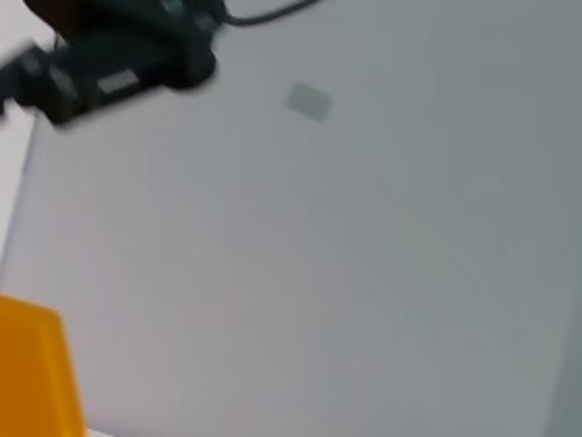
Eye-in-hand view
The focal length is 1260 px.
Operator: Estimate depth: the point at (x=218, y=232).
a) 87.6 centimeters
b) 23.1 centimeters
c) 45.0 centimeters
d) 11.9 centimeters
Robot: a) 87.6 centimeters
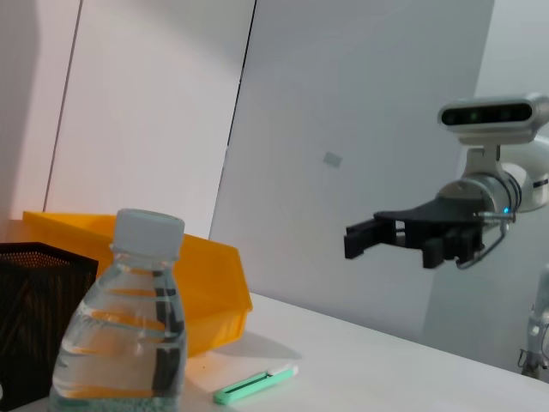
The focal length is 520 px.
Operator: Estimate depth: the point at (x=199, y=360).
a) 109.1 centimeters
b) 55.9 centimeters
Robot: b) 55.9 centimeters
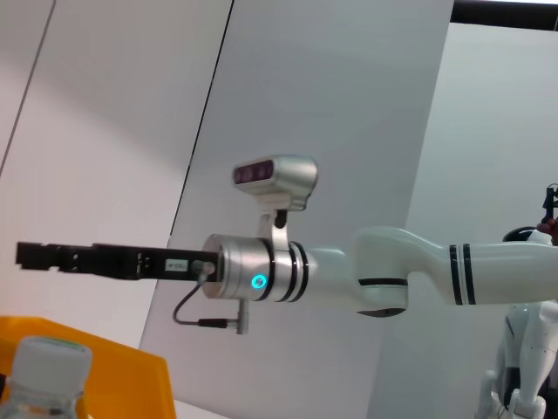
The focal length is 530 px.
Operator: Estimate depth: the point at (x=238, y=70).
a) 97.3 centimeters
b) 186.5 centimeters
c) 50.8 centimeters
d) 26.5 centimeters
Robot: a) 97.3 centimeters
